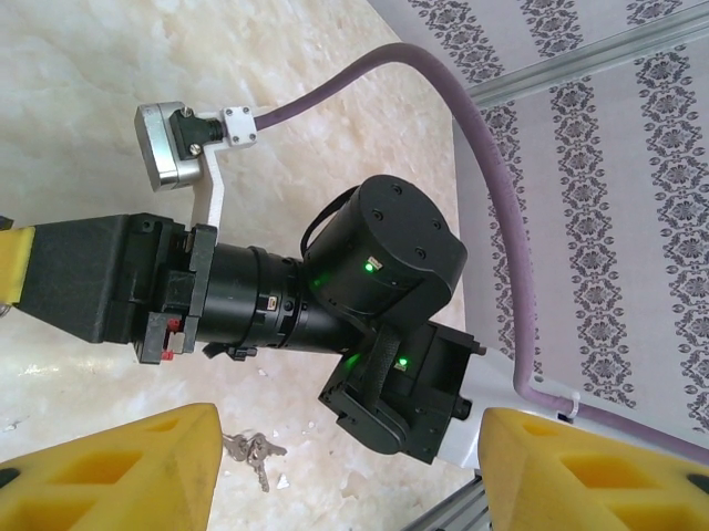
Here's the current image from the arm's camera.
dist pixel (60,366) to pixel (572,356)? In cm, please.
About 73.1 centimeters
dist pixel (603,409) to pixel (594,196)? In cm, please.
About 60.7 centimeters
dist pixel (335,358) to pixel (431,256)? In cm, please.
About 27.1 centimeters
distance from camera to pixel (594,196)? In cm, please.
About 74.3 centimeters
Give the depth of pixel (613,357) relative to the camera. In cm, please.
About 69.4 centimeters
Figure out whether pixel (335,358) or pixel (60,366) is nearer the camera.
Pixel (60,366)
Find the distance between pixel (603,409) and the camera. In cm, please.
About 24.5 centimeters
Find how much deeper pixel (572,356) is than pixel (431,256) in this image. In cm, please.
About 52.1 centimeters
